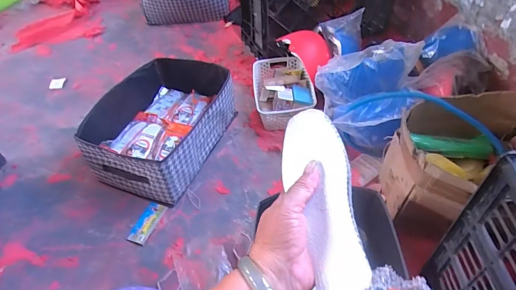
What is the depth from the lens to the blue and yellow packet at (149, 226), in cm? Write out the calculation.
Edges: (159, 204), (134, 242)
Actual size parallel to the image plane ≈ 12.7 cm
Apparent size = √((159 − 134)² + (242 − 204)²) = 45 px
Focal length ≈ 340 px
Depth = focal length × actual size / apparent size = 340 × 12.7 / 45 = 96.0 cm
